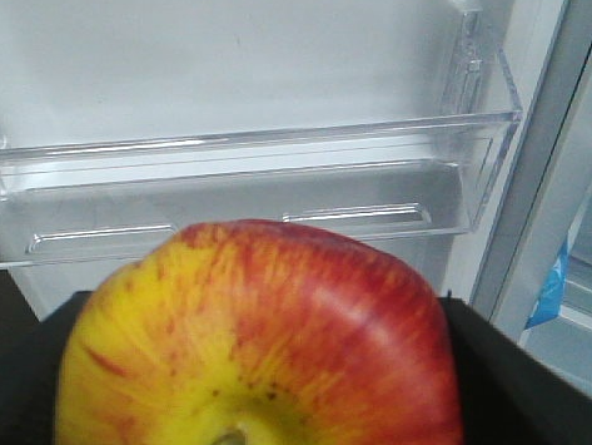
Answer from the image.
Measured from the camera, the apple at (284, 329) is 90mm away.
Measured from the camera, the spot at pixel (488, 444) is 92mm away.
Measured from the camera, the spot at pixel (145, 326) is 88mm away.
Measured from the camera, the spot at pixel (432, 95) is 324mm away.
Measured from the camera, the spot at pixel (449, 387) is 94mm away.
